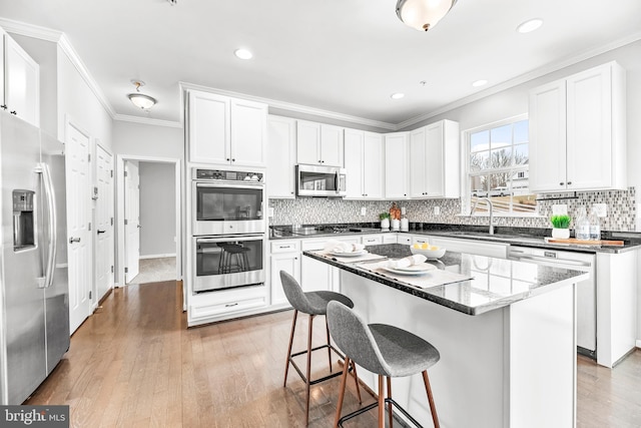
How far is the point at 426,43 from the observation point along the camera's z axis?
8.73 ft

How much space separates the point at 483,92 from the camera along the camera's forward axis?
12.2 feet

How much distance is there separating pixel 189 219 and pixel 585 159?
3.86 metres

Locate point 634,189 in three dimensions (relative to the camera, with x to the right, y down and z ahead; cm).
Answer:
(276, -21, 257)

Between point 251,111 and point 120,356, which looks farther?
point 251,111

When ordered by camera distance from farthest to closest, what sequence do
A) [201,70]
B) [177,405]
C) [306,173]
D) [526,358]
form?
[306,173], [201,70], [177,405], [526,358]

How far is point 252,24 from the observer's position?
94.3 inches

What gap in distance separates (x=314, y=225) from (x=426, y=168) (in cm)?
184

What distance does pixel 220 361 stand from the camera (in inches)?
94.2

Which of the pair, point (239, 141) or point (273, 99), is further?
point (273, 99)

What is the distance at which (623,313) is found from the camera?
239 cm

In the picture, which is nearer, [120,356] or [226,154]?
[120,356]

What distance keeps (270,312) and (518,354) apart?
2.82m

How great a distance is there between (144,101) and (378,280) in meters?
3.83

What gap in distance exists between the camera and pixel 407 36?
2.55 meters

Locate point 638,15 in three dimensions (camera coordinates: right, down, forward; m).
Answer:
(2.48, -1.55, 2.29)

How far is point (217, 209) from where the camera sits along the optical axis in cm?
318

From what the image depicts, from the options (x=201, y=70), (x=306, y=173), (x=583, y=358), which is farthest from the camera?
(x=306, y=173)

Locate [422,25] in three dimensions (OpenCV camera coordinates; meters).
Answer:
(0.63, -1.17, 1.82)

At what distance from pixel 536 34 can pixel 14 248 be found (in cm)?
412

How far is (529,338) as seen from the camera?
122cm

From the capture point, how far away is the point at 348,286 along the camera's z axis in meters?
2.16

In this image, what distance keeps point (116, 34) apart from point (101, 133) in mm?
1936
